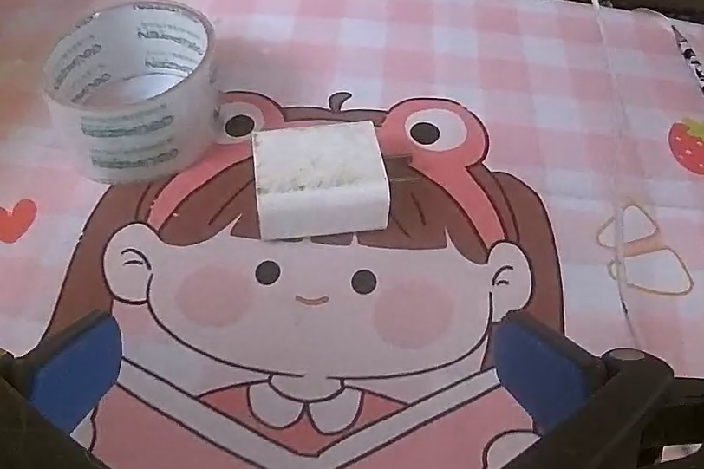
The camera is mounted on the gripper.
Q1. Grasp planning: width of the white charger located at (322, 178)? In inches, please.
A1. ~2.0 inches

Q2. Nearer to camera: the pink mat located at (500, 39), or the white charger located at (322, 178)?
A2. the white charger

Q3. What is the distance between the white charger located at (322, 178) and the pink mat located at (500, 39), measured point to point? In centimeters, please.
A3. ~16.4 centimeters

